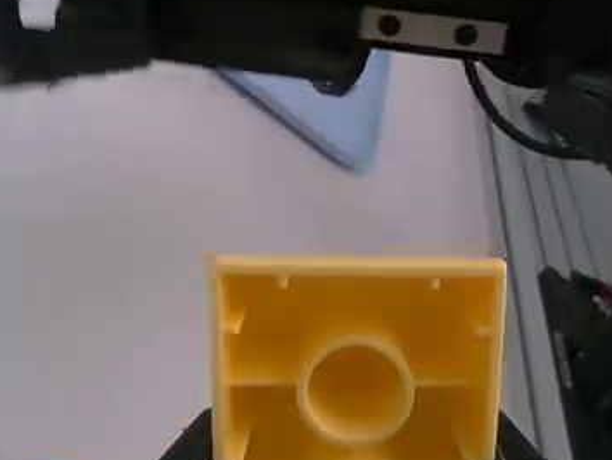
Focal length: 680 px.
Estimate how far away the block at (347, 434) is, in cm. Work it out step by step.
Actual size ≈ 3.3 cm
Endpoints: (215, 434), (495, 434)
Size in pixels = 495 − 215 = 280 px
Depth = focal length × actual size / size in pixels = 680 × 3.3 / 280 = 8.0 cm
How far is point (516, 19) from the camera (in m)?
0.17
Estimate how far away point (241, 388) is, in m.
0.08
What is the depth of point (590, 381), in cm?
48.1
